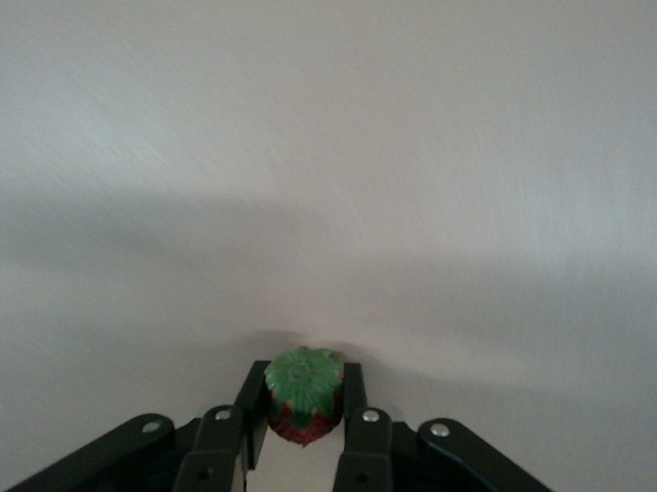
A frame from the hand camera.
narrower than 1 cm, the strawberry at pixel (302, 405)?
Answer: No
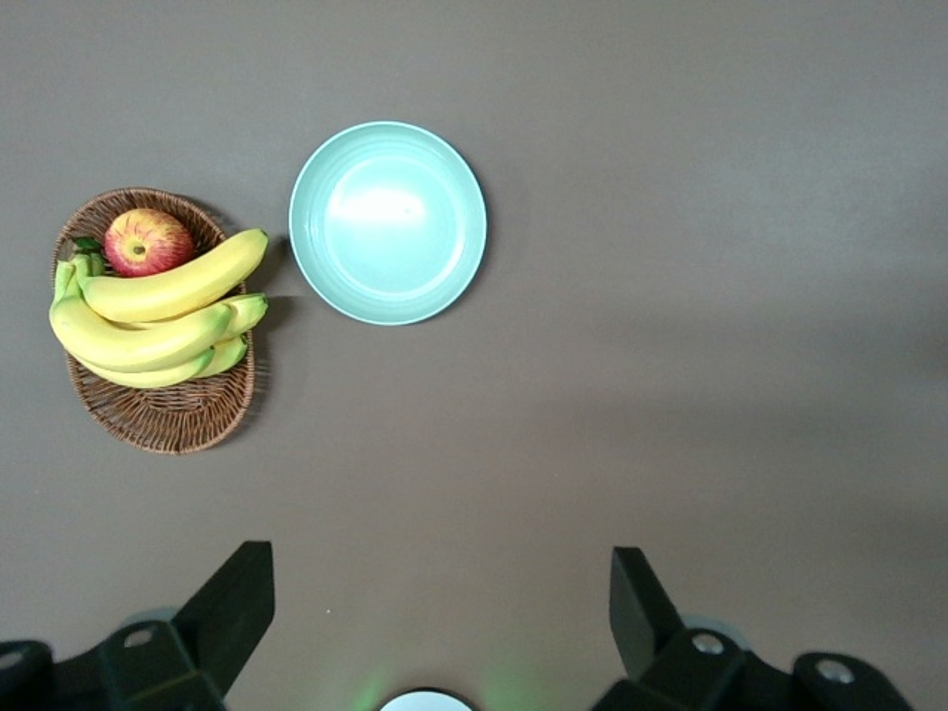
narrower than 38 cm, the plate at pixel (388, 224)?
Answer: Yes
